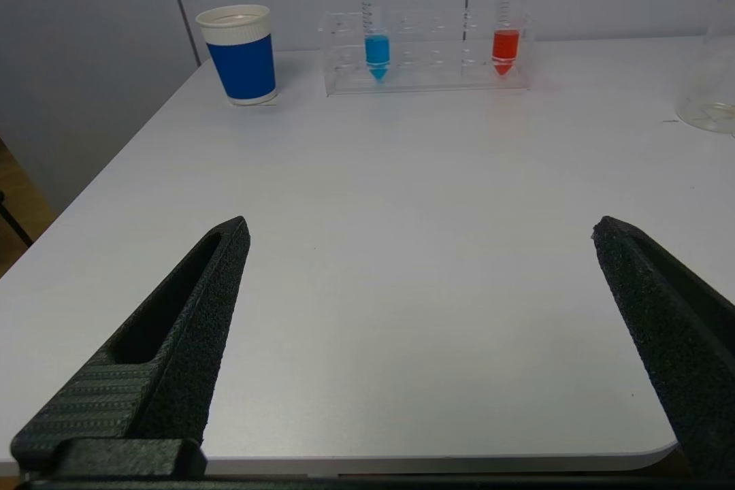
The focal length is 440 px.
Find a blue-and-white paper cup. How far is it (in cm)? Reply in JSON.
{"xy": [235, 26], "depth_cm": 45.5}
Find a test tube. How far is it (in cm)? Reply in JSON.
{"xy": [377, 45], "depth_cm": 50.4}
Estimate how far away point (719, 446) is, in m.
0.073
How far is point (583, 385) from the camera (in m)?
0.231
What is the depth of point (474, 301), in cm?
27.8
